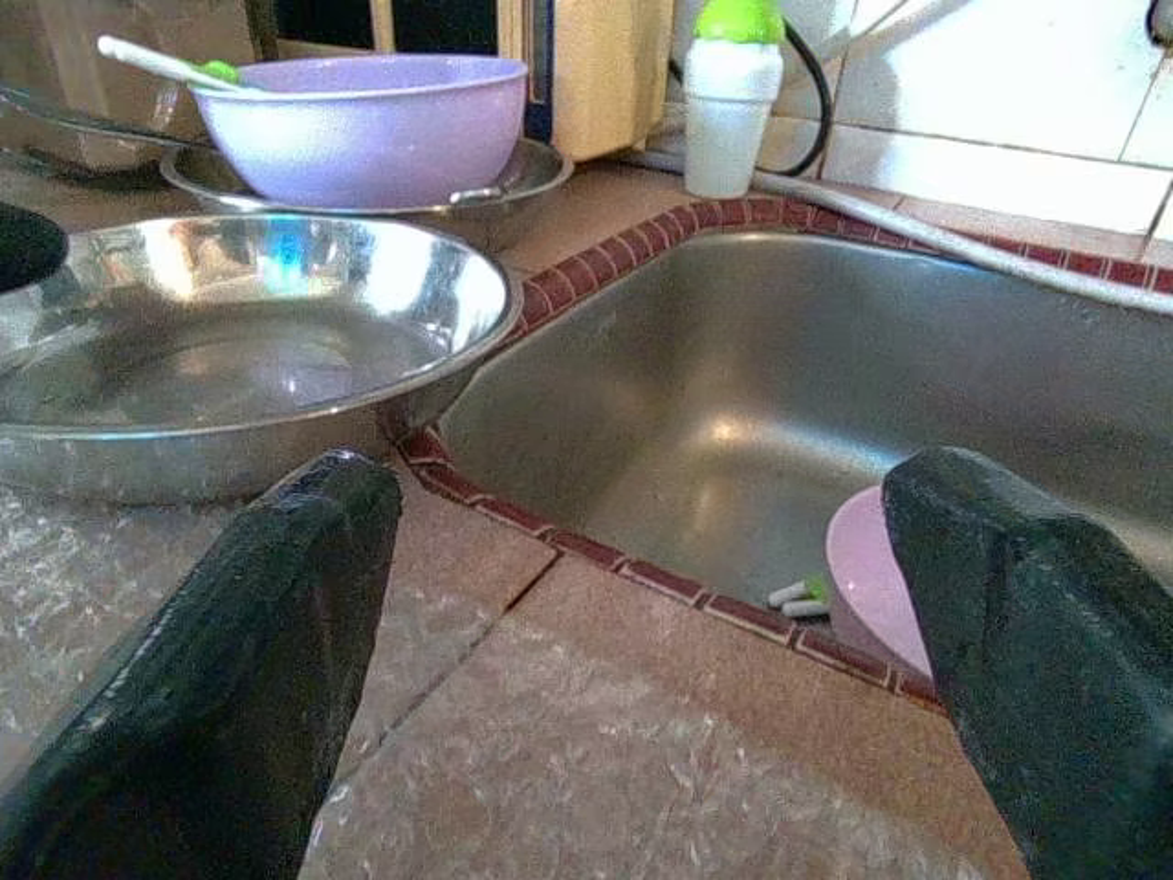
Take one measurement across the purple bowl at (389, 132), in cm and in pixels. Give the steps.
True size ≈ 12.4 cm
Edge pixels: (209, 132), (519, 132)
Size in pixels = 519 - 209 = 310 px
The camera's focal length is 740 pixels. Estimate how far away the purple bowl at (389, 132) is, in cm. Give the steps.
Depth = focal length · true size / size in pixels = 740 · 12.4 / 310 = 29.6 cm
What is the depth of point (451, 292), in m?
0.236
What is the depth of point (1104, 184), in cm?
40.6
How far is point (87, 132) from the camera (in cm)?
36.0
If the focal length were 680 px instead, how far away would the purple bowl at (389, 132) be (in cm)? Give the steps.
Depth = focal length · true size / size in pixels = 680 · 12.4 / 310 = 27.2 cm
